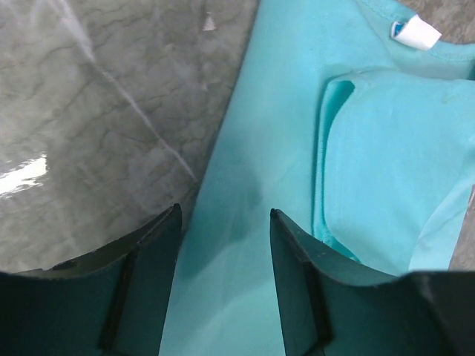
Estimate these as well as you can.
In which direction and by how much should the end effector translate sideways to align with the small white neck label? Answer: right by 11.8 cm
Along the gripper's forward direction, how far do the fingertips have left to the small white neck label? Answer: approximately 10.8 cm
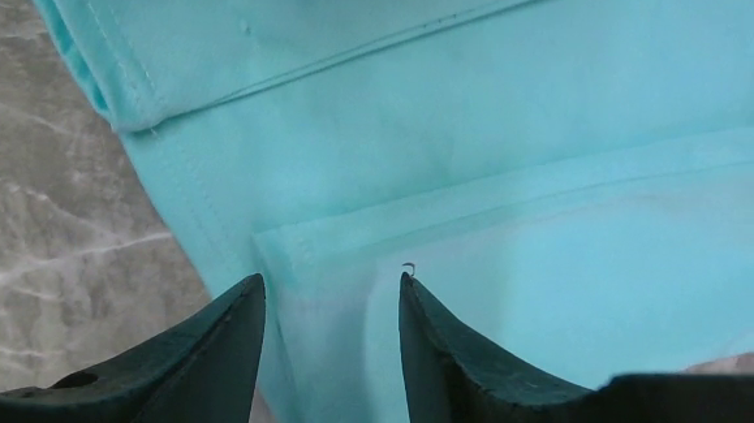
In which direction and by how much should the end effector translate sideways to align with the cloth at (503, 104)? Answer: right by 6.0 cm
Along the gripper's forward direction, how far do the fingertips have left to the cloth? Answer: approximately 6.9 cm
